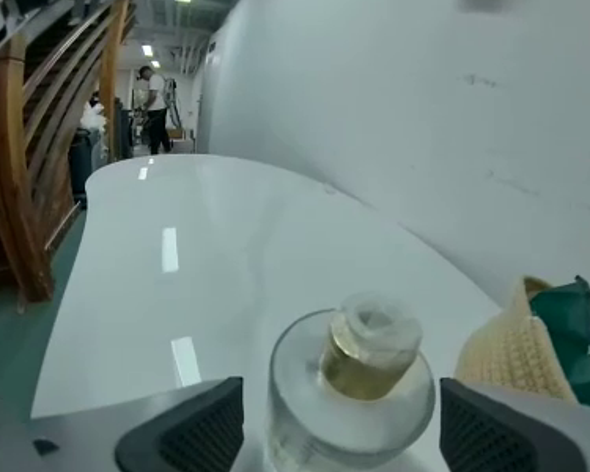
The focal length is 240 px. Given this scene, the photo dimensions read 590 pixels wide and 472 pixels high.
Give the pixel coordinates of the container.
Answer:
(350, 397)

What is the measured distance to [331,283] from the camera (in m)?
0.275

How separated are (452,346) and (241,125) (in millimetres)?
1785

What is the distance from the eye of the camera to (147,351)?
16.4 centimetres

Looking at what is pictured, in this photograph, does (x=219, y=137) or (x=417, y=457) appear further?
(x=219, y=137)

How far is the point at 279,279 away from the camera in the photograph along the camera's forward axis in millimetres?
271

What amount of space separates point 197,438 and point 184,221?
0.348m

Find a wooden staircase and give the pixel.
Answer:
(16, 136)

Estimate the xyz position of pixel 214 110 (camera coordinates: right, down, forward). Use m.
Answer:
(-0.902, -1.380, 2.491)

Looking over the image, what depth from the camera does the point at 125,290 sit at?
8.47 inches

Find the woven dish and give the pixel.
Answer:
[516,348]

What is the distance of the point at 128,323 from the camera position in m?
0.184

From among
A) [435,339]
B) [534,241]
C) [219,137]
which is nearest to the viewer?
[435,339]

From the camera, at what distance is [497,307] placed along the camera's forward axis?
0.261 m

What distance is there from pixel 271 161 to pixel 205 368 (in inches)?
43.46

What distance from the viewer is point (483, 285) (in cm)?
32.4

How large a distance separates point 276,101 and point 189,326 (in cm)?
117.6

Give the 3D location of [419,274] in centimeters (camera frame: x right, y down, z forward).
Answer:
(18.3, 5.5, 31.5)

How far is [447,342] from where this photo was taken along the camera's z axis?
8.03 inches

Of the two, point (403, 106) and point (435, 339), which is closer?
point (435, 339)
